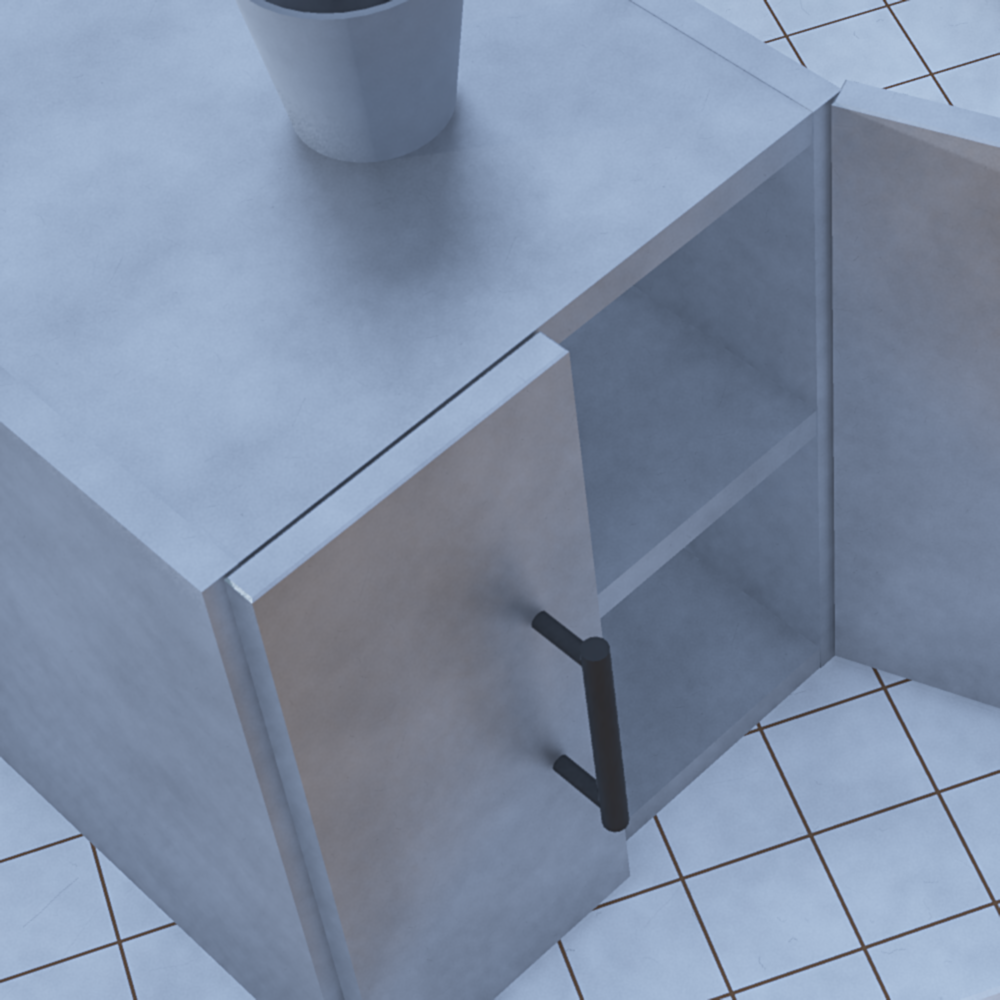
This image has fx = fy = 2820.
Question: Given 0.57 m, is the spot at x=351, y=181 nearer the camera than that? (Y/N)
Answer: N

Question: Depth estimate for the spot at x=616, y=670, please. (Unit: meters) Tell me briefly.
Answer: The camera sees the spot at x=616, y=670 at a depth of 1.268 m.

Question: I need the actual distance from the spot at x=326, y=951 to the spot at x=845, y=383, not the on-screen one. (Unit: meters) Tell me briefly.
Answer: The Euclidean distance from the spot at x=326, y=951 to the spot at x=845, y=383 measures 0.303 m.

